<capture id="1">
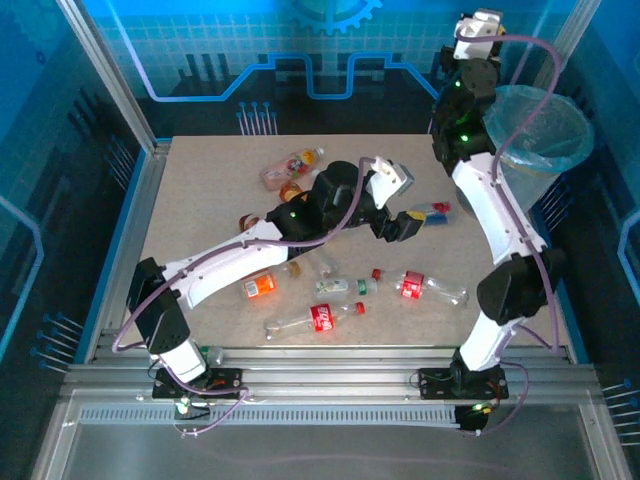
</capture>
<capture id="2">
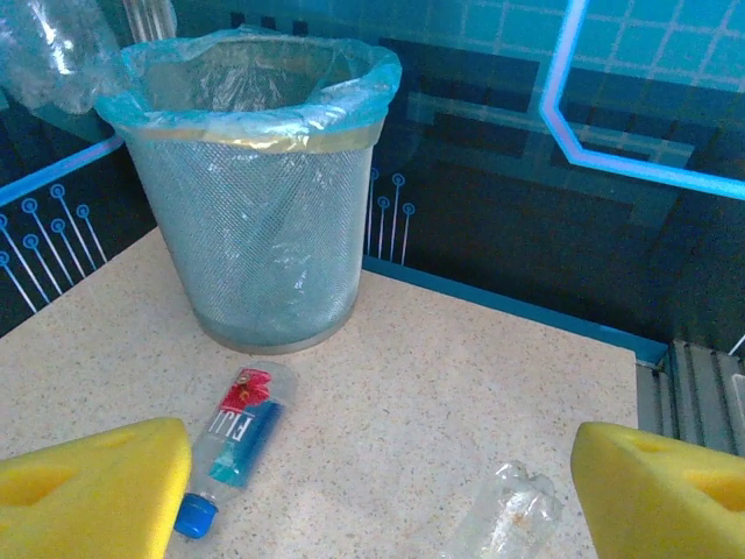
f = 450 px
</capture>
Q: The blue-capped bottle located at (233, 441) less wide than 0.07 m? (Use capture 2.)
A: Yep.
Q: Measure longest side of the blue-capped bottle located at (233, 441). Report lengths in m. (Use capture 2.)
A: 0.160 m.
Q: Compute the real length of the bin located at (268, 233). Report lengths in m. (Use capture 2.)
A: 0.337 m.
